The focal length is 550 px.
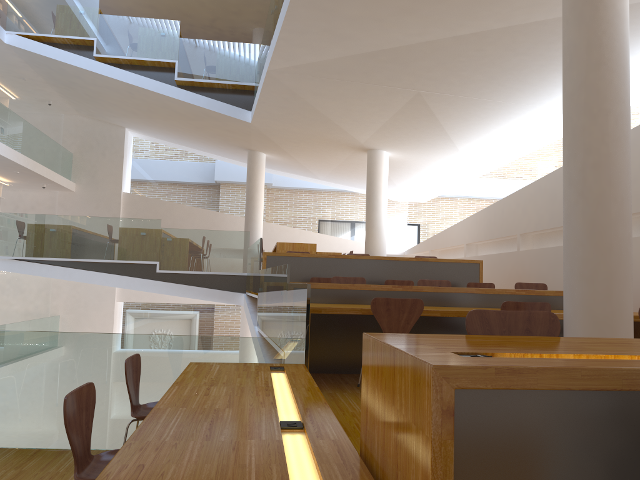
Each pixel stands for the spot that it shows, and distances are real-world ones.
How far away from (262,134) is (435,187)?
4458 millimetres

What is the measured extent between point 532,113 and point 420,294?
413 centimetres

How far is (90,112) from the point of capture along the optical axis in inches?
539

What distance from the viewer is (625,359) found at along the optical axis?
4.46ft

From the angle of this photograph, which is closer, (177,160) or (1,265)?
(1,265)

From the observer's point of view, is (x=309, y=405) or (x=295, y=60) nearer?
(x=309, y=405)

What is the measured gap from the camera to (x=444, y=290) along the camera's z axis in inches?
199

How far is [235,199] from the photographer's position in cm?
1495

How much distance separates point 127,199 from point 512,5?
11.6 meters

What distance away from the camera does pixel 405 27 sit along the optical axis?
18.4 ft

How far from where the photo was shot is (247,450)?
5.85 feet

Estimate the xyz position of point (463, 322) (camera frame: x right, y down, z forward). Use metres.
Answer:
(1.29, 0.75, 5.00)

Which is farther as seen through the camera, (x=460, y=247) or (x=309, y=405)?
(x=460, y=247)

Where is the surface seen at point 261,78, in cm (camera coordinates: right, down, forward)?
(-86, -238, 816)

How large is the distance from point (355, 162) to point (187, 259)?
442 cm

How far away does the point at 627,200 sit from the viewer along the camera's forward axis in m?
3.68

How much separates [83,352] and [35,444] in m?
0.66

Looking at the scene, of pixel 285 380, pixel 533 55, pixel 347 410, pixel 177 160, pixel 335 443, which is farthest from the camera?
pixel 177 160

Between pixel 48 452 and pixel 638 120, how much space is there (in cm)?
647

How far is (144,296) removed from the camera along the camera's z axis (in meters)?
14.3

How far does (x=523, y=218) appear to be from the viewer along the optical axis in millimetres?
8458

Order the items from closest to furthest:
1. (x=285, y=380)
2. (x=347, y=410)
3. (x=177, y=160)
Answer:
(x=285, y=380), (x=347, y=410), (x=177, y=160)

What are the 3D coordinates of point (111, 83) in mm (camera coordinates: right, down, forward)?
(-3969, -2981, 10555)
